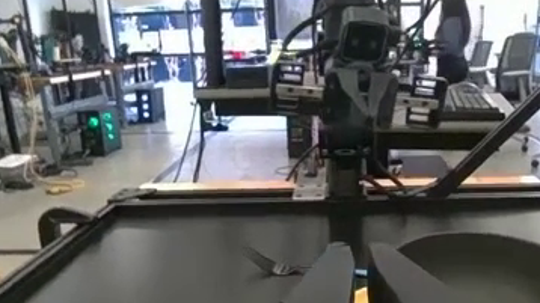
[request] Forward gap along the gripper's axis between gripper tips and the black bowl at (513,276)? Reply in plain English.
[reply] 0.266 meters or so.
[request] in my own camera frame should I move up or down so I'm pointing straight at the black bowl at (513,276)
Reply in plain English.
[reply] Should be down.
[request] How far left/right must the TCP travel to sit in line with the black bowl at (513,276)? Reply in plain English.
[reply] Should be 0.156 meters to the right.
